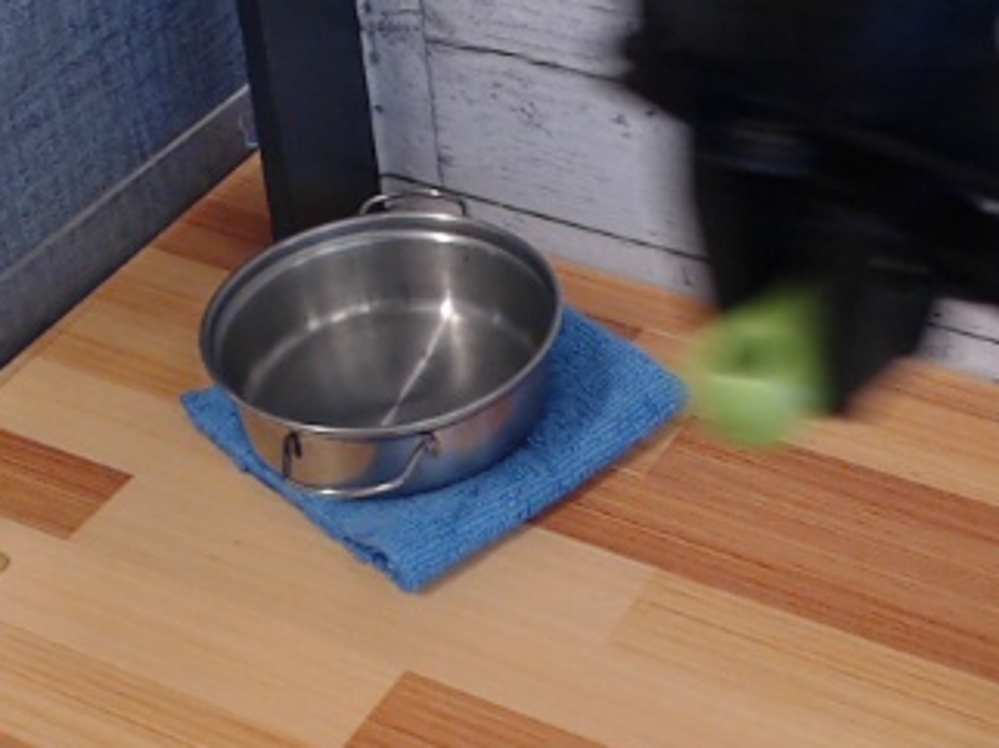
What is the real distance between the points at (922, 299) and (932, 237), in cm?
3.6
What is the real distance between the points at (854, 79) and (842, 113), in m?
0.007
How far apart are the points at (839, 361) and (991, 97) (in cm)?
5.9
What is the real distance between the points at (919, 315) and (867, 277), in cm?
3.6
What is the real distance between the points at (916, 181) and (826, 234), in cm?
1.9
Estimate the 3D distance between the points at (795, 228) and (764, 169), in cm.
2.1
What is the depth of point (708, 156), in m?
0.332
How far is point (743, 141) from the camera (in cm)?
32.9
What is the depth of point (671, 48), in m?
0.345
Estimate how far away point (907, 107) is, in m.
0.303
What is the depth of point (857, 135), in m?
0.303
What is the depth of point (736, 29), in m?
0.308
